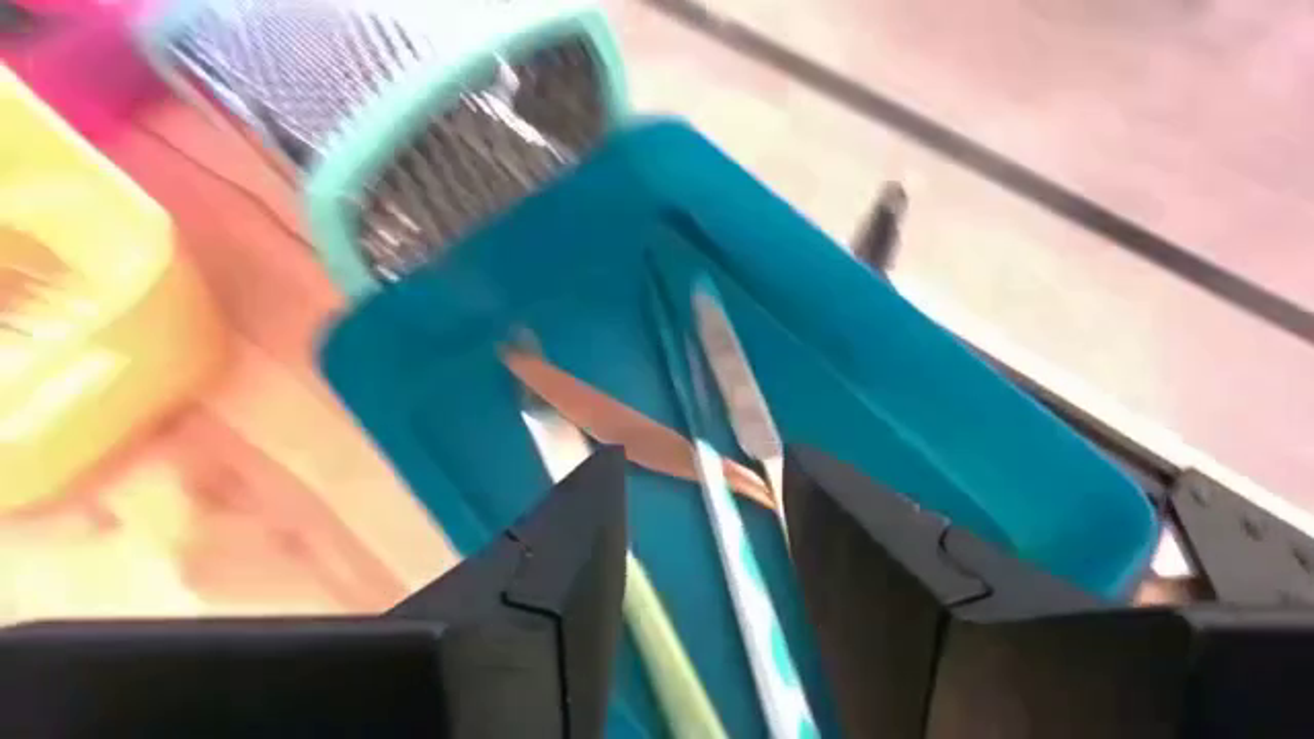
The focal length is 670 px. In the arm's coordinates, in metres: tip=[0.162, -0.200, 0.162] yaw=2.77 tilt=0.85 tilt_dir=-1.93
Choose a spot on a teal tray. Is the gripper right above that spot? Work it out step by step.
Teal tray: at (877, 389)
Spot straight below the gripper: (688, 621)
Gap right in the image: about 0.087 m
Gap up in the image: about 0.101 m
Image right, in the arm's axes = (cos(yaw), sin(yaw)) = (cos(2.77), sin(2.77)) = (-0.932, 0.363)
Image up, in the arm's axes = (-sin(yaw), cos(yaw)) = (-0.363, -0.932)
Move = gap right * image right + gap up * image up = 0.087 * (-0.932, 0.363) + 0.101 * (-0.363, -0.932) = (-0.118, -0.063) m
Goal = tip + move = (0.162, -0.200) + (-0.118, -0.063) = (0.044, -0.263) m
Length of the move = sqrt((-0.118)^2 + (-0.063)^2) = 0.134 m
Lined up (within 0.02 m)? 0.134 >= 0.02, so no
